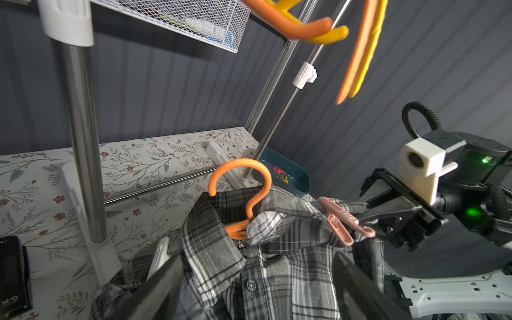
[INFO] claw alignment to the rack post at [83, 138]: Left 0.18 m; up 0.02 m
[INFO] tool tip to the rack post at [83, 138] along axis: 0.11 m
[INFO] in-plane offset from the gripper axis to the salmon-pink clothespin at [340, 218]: Right 0.09 m; down 0.06 m
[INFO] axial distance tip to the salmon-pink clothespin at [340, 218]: 0.09 m
